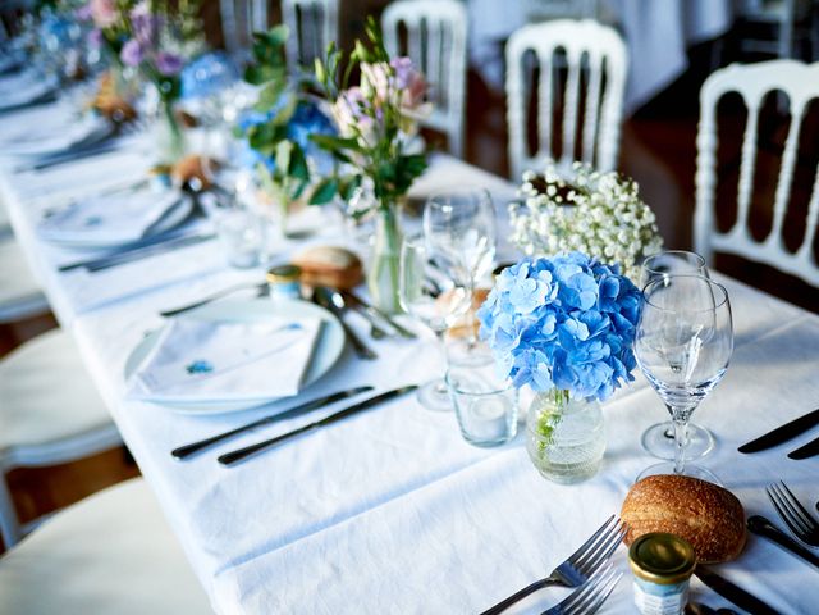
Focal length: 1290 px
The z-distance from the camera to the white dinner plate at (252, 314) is 159 cm.
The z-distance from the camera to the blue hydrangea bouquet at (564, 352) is 117 cm.
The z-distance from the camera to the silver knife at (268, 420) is 138 cm.
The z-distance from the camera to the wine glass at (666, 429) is 132 cm.
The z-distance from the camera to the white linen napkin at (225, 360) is 148 cm.
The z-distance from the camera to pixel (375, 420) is 137 cm.
